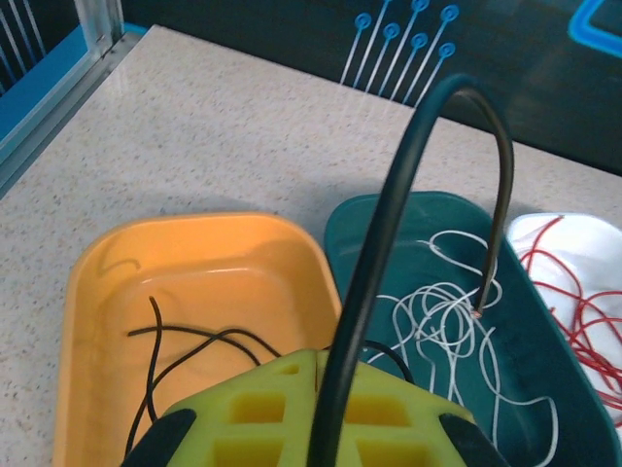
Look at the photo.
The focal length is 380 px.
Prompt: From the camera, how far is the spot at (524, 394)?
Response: Maybe 305 mm.

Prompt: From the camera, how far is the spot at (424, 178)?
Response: Maybe 450 mm.

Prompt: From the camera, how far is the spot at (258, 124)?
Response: Maybe 433 mm.

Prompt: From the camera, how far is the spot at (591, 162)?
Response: Maybe 560 mm.

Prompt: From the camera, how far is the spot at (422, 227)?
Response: Maybe 364 mm.

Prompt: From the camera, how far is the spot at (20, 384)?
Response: Maybe 241 mm.

